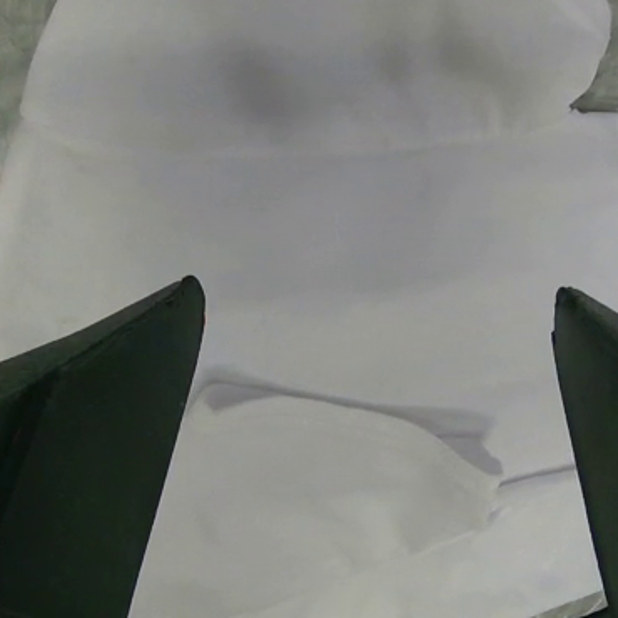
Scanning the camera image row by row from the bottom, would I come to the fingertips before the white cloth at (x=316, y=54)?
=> Yes.
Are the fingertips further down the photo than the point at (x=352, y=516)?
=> No.
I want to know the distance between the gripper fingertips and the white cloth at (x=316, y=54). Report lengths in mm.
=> 104 mm in a straight line.
